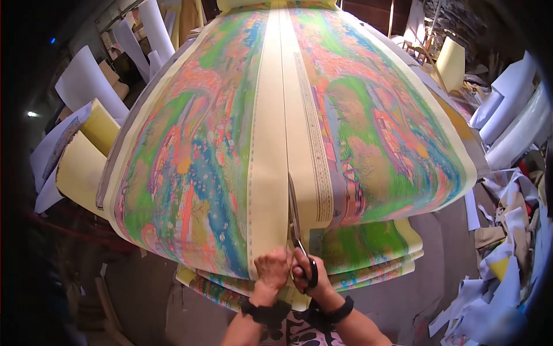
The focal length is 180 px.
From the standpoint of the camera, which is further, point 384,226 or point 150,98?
point 384,226

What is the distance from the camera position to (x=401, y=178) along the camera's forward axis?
0.410 meters

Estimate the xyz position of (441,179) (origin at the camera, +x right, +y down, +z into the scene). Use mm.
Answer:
(478, 8, 407)

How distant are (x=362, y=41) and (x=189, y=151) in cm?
124.4

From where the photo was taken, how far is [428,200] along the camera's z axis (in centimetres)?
42.2

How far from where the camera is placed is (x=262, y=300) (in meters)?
0.264

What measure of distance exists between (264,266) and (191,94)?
736mm

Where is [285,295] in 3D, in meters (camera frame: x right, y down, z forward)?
(-0.021, 0.547, 0.690)

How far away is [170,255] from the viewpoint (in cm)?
37.7

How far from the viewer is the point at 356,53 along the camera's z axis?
77.2 centimetres

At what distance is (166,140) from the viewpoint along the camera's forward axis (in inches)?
20.31

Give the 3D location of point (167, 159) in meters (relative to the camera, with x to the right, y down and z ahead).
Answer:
(-0.399, -0.057, 0.477)

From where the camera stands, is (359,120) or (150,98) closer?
(359,120)

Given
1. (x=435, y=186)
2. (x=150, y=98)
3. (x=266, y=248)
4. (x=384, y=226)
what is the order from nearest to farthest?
(x=266, y=248) < (x=435, y=186) < (x=150, y=98) < (x=384, y=226)

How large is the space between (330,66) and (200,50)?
2.945 feet

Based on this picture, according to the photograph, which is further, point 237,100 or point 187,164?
point 237,100

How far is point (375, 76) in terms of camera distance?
65.5cm

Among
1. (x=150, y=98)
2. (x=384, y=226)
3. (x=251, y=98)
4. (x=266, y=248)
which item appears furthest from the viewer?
(x=384, y=226)

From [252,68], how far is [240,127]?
34.4cm

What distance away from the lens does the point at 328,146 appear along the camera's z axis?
18.48 inches

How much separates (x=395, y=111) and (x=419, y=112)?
0.465ft

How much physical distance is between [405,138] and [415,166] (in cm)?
11.2

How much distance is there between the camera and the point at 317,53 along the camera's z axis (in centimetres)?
75.6
